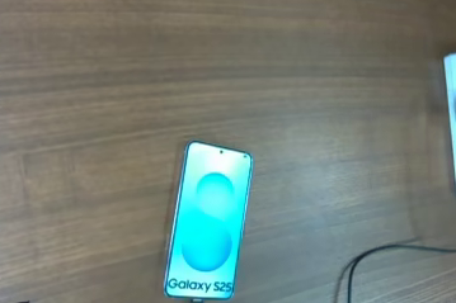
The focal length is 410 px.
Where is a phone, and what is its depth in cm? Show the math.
Position in the image: (215, 178)
Edges: (196, 297), (220, 147)
Size in pixels = √((220 − 196)² + (297 − 147)²) = 152 px
True size ≈ 14.3 cm
Depth = focal length × true size ÷ size in pixels = 410 × 14.3 ÷ 152 = 38.6 cm
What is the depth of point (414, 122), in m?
0.535
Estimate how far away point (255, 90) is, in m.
0.424
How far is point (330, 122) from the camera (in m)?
0.469
